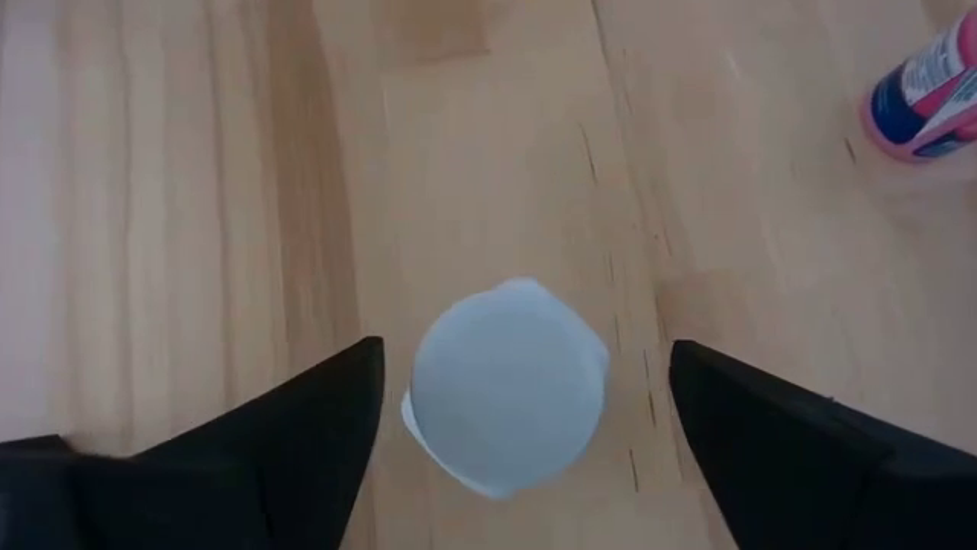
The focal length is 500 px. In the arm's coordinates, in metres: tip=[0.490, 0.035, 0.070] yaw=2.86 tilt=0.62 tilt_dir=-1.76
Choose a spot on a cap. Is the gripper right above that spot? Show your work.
Cap: at (507, 387)
Going straight down, the gripper lands at: (537, 365)
Error right in the picture ≈ -0.007 m
Error up in the picture ≈ -0.005 m
Picture right, in the arm's axes = (cos(yaw), sin(yaw)) = (cos(2.86), sin(2.86)) = (-0.961, 0.278)
Picture up, in the arm's axes = (-sin(yaw), cos(yaw)) = (-0.278, -0.961)
Move = error right * picture right + error up * picture up = -0.007 * (-0.961, 0.278) + (-0.005) * (-0.278, -0.961) = (0.008, 0.003) m
Target = tip + move = (0.490, 0.035) + (0.008, 0.003) = (0.498, 0.038) m
Distance to move = sqrt(0.008^2 + 0.003^2) = 0.009 m
Lined up (within 0.02 m)? 0.009 < 0.02, so yes
